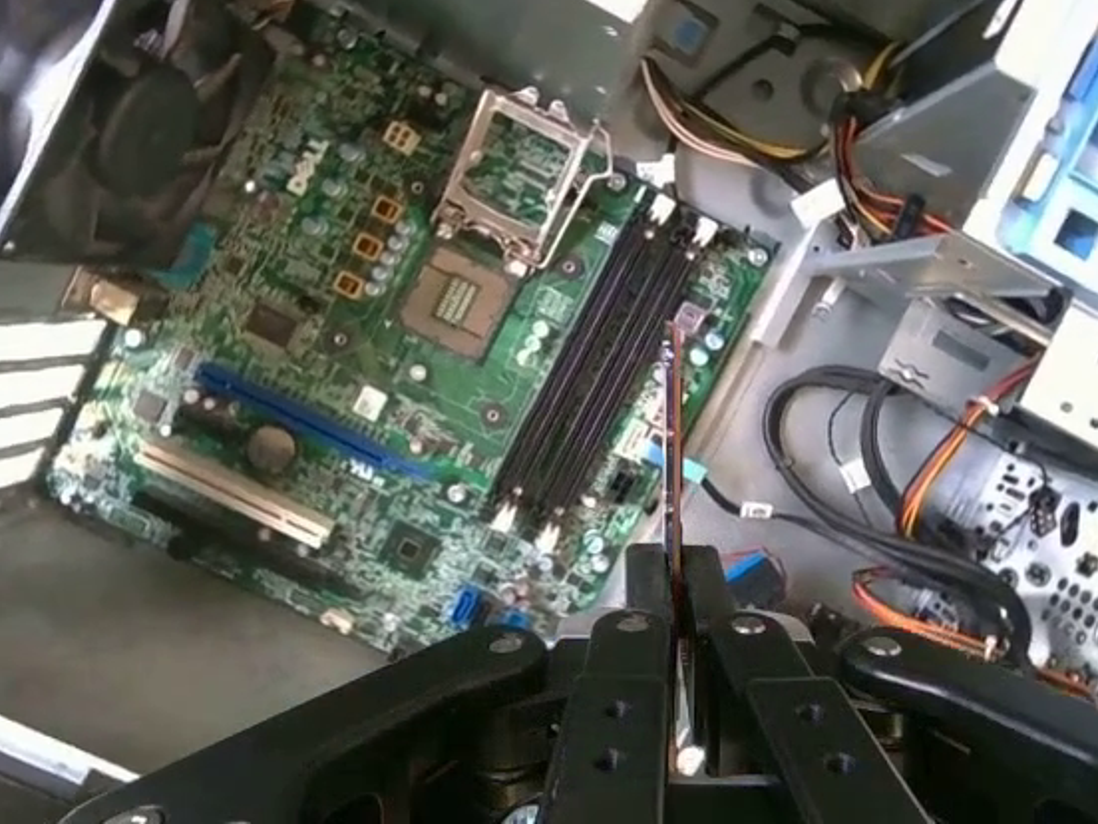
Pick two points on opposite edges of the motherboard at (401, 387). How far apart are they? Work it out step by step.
Physical size ≈ 24.6 cm
Edges: (292, 607), (541, 108)
Apparent size = √((541 - 292)² + (607 - 108)²) = 558 px
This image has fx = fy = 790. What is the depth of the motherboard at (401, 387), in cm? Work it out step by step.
Depth = focal length × physical size / apparent size = 790 × 24.6 / 558 = 34.8 cm
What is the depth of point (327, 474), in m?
0.35
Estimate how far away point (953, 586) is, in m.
0.34
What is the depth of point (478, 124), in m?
0.33
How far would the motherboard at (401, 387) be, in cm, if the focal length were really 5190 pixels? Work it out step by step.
Depth = focal length × physical size / apparent size = 5190 × 24.6 / 558 = 228.8 cm
